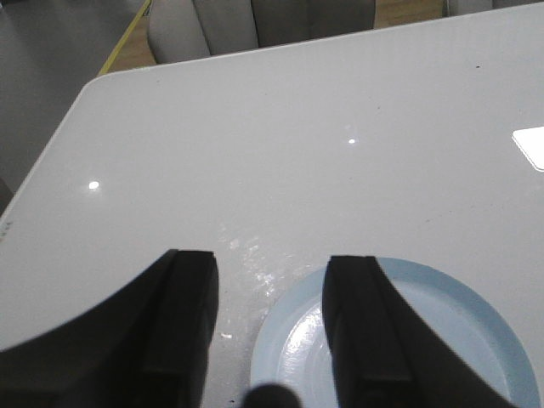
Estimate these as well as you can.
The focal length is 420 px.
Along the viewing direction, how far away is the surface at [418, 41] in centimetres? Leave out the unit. 67.6
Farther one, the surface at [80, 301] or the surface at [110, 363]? surface at [80, 301]
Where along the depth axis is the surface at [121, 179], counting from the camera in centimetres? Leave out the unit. 52.0
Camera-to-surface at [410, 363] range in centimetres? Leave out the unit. 7.3
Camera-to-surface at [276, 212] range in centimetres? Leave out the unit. 43.6
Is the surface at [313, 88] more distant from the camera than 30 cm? Yes
